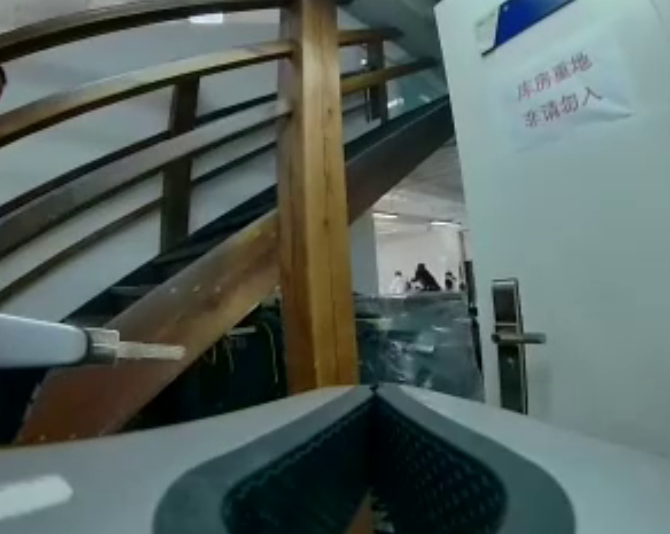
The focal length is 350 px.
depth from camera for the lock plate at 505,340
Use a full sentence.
Judging by eye, the lock plate at 505,340 is 72.9 cm from the camera.
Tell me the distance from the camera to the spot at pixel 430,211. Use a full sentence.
From the viewpoint of this photo, the spot at pixel 430,211 is 352.6 cm away.
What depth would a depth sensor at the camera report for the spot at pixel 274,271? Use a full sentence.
The camera is separated from the spot at pixel 274,271 by 98.7 cm.
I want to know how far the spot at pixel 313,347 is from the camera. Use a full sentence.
The estimated depth of the spot at pixel 313,347 from the camera is 88.4 cm.
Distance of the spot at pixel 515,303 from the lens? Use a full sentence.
Relative to the camera, the spot at pixel 515,303 sits at a depth of 71.3 cm.
